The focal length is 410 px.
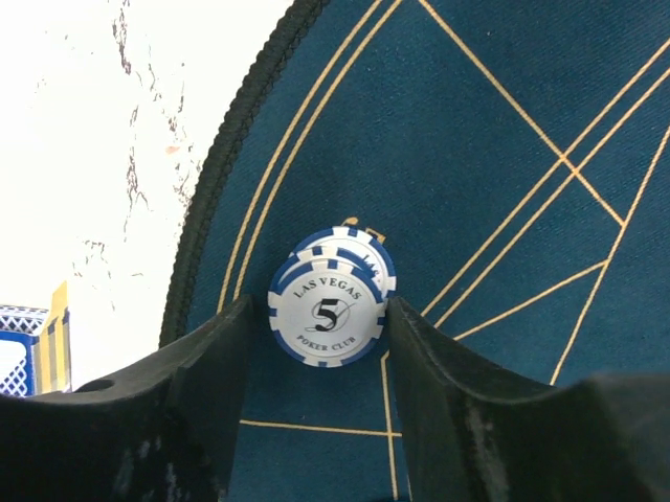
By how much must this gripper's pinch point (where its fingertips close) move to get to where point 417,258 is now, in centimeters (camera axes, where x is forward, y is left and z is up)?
(-0.1, -3.4, 1.8)

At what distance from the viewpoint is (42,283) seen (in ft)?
0.500

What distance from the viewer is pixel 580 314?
0.510ft

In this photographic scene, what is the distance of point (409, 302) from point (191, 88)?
0.107m

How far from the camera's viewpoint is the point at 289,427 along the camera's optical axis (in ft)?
0.539

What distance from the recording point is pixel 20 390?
0.139m

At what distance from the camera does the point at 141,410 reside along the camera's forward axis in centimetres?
5.8

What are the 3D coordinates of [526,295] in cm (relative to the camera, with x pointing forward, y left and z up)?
(15.3, -7.0, -1.6)

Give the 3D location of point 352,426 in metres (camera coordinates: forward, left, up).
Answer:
(0.165, -0.006, -0.069)

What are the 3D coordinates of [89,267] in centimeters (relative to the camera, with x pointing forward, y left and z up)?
(15.1, 9.2, -0.5)

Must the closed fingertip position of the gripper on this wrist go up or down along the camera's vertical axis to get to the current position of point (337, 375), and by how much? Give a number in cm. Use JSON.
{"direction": "down", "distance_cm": 2.8}

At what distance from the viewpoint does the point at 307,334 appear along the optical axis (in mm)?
141

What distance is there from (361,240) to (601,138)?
0.089 m

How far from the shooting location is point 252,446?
0.166 meters

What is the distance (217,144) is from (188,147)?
1.1 cm

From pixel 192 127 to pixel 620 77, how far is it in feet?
0.474

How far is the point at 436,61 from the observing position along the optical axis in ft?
0.433

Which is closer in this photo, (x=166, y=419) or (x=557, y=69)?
(x=166, y=419)

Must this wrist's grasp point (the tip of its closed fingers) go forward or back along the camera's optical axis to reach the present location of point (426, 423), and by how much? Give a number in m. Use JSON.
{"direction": "back", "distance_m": 0.078}

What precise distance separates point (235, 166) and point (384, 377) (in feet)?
0.316

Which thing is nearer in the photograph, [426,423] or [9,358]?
[426,423]

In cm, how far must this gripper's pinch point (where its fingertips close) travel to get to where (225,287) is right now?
3.6

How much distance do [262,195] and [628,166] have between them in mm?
128

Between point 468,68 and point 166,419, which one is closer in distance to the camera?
point 166,419

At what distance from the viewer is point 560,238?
0.148m
